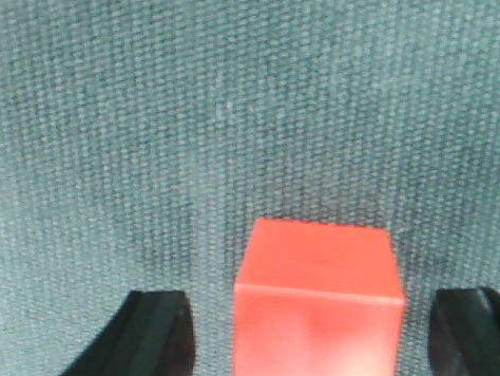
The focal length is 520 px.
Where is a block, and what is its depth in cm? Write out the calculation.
Location: (318, 323)
Edges: (233, 318), (400, 334)
Size in pixels = sqrt((400 - 233)^2 + (334 - 318)^2) = 168 px
Real size ≈ 3.3 cm
Distance from the camera = focal length * real size / size in pixels = 520 * 3.3 / 168 = 10.2 cm
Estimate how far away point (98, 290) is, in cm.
13.6
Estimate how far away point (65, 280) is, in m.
0.135
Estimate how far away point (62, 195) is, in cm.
12.7
